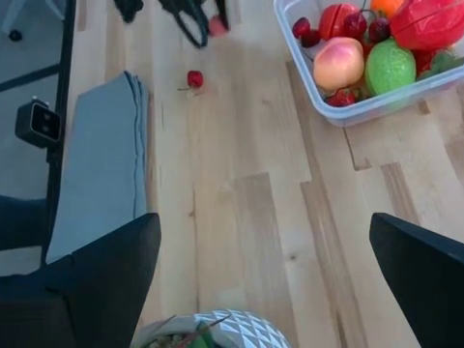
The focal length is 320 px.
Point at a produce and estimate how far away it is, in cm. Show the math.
Location: (339, 61)
Edges: (338, 38), (338, 88)
Size in the image = 88 - 38 = 50 px
True size ~ 5.1 cm
Depth = focal length * true size / size in the image = 320 * 5.1 / 50 = 32.6 cm
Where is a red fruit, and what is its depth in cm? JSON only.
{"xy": [301, 28], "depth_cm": 36.0}
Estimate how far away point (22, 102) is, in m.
1.77
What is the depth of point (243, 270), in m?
0.32
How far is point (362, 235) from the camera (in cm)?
29.9
